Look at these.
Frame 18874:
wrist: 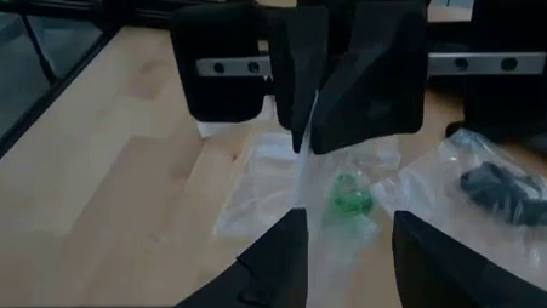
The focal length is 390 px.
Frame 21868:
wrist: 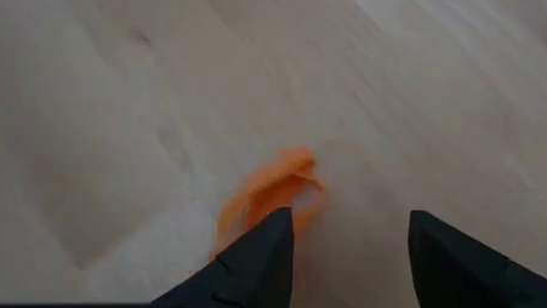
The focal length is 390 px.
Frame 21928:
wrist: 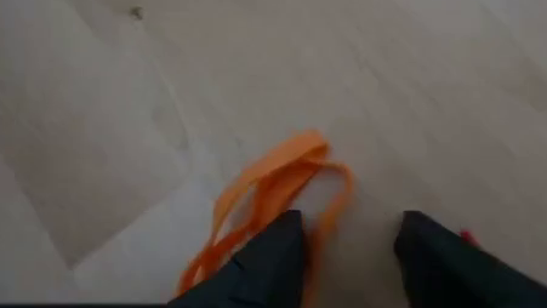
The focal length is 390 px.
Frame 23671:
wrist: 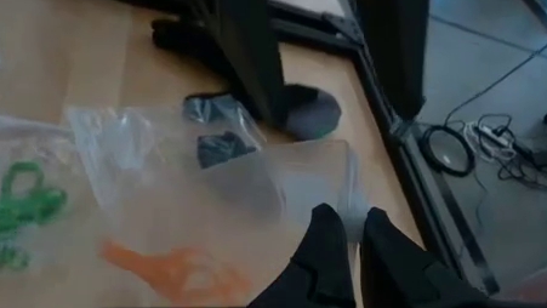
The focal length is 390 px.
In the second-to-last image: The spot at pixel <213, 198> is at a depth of 0.11 metres.
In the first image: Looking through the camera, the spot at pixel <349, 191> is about 0.39 metres away.
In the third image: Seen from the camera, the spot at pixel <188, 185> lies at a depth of 0.11 metres.
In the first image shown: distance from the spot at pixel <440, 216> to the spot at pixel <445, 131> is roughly 0.13 metres
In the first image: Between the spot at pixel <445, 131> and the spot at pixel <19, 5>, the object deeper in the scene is the spot at pixel <19, 5>.
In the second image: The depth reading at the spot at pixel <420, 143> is 0.13 metres.
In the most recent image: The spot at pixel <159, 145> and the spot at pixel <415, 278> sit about 0.32 metres from each other.
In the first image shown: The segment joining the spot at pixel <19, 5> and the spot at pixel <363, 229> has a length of 0.64 metres.
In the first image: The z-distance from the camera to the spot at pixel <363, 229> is 0.36 metres.
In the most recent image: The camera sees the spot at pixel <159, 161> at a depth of 0.35 metres.
